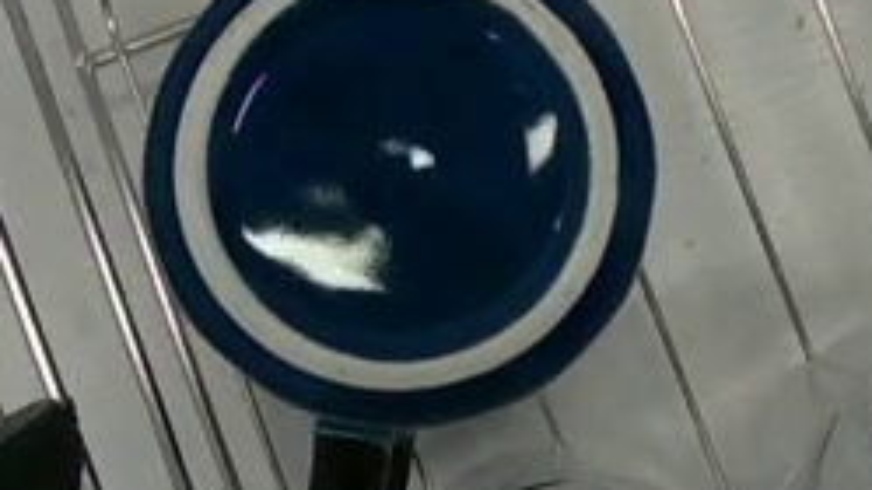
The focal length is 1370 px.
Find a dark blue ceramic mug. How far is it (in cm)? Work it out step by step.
Pixel: (397, 173)
Opposite edges: (186, 36), (553, 377)
Apparent size = sqrt((553 - 186)^2 + (377 - 36)^2) = 501 px
Actual size ≈ 7.9 cm
Depth = focal length * actual size / apparent size = 1370 * 7.9 / 501 = 21.6 cm
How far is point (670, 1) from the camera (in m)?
0.329
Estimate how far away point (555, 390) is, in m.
0.324
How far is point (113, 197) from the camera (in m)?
0.327
